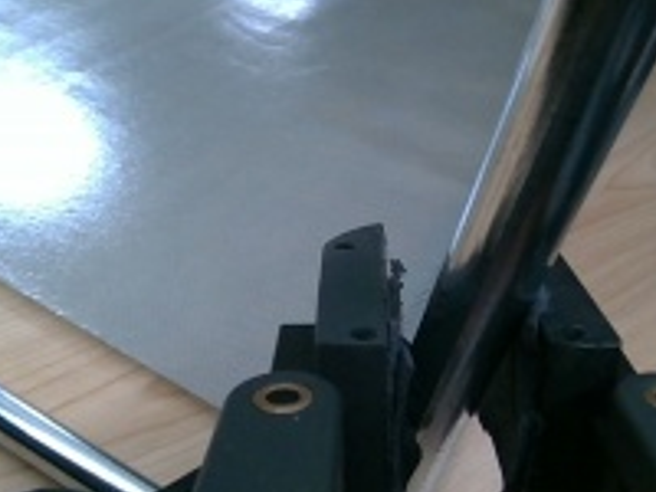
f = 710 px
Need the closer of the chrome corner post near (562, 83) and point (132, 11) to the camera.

the chrome corner post near (562, 83)

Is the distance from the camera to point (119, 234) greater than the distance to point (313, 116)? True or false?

false

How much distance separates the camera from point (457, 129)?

0.283 metres

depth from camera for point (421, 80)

0.306 metres

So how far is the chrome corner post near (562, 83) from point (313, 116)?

0.208 metres

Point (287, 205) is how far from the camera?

0.232 metres

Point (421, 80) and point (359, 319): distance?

0.239 metres

